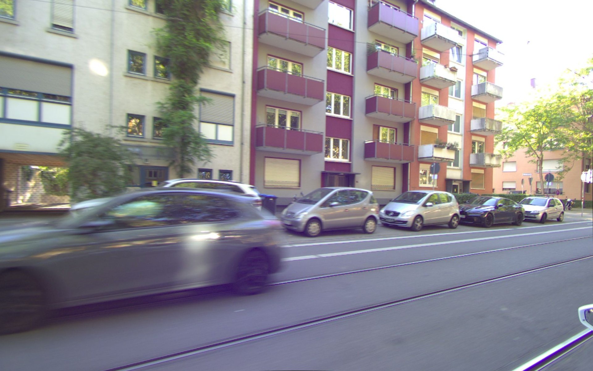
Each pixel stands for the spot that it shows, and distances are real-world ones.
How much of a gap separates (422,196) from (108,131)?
13178 mm

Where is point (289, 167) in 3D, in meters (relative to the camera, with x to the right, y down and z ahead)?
(-0.53, -1.13, 17.59)

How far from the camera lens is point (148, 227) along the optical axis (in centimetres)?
359

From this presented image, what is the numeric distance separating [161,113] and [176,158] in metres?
1.98

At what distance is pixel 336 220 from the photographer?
10253 mm

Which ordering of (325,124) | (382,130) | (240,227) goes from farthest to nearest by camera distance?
(382,130) → (325,124) → (240,227)

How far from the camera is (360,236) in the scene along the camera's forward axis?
31.0ft

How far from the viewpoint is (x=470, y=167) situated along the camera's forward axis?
26.0 meters

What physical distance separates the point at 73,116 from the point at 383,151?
16275mm

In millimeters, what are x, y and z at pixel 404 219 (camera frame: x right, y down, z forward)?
(4182, 1225, 12018)

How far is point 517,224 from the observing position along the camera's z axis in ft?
47.3

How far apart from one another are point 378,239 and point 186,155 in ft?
28.1

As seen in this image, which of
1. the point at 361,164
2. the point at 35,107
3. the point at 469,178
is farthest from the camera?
the point at 469,178

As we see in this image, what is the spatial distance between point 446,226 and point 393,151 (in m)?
8.06

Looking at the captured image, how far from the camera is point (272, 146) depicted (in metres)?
16.6

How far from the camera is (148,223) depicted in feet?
11.7

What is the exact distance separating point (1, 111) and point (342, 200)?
41.1ft

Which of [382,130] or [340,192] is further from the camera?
[382,130]

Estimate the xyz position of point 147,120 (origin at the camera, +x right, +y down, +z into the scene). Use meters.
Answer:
(-6.59, -2.83, 13.25)

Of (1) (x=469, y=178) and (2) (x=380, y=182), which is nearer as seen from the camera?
(2) (x=380, y=182)

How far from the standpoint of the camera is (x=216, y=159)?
585 inches

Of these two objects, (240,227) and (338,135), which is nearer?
(240,227)

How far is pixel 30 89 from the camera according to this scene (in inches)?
450
